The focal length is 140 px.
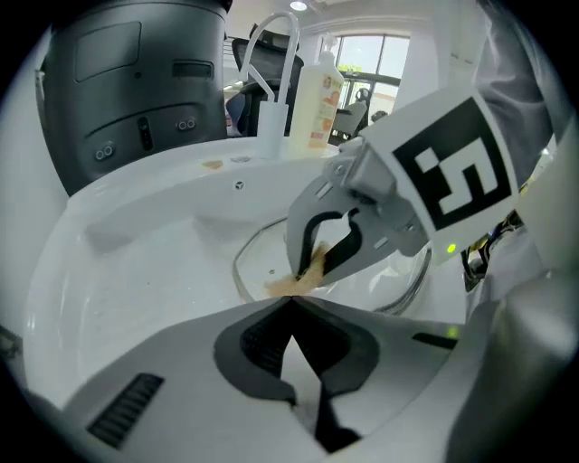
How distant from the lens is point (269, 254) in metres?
0.29

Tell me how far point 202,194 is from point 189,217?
0.145 feet

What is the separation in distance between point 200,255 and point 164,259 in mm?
48

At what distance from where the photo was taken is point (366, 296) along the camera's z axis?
0.23m

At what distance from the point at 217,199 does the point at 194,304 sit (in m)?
0.18

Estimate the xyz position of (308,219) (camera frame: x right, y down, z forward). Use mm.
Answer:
(17, -10, 121)

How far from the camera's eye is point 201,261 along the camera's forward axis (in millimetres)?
144

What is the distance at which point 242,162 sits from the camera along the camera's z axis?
0.799 ft

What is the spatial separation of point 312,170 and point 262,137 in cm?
15.7

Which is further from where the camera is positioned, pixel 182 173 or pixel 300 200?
pixel 182 173

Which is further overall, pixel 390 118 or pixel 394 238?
pixel 394 238

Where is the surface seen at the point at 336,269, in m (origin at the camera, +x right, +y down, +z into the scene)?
(0.048, 0.040, 0.130)

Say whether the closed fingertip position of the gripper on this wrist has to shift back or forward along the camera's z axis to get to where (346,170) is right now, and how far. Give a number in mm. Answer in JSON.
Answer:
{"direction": "back", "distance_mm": 26}

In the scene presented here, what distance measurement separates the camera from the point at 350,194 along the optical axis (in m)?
0.10

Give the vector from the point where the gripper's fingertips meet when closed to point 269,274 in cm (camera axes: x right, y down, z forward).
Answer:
(-4.7, 3.2, 14.5)

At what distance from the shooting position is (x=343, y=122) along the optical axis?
790mm

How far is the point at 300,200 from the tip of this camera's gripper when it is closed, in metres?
0.08

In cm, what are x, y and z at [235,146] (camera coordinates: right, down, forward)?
(-12.0, -19.0, 26.7)

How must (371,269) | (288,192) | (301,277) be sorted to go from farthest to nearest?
(288,192)
(371,269)
(301,277)

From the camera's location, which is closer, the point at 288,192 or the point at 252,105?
the point at 288,192

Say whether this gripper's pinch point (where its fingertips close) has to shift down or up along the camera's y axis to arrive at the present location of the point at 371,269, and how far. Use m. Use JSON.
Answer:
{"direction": "down", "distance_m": 0.034}

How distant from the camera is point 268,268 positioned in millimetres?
266

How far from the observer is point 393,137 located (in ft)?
0.16

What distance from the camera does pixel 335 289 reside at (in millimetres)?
245

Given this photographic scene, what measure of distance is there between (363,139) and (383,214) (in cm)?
5.5

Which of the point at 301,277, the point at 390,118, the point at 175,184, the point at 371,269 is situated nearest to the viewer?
the point at 390,118

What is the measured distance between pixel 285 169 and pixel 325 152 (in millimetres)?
158
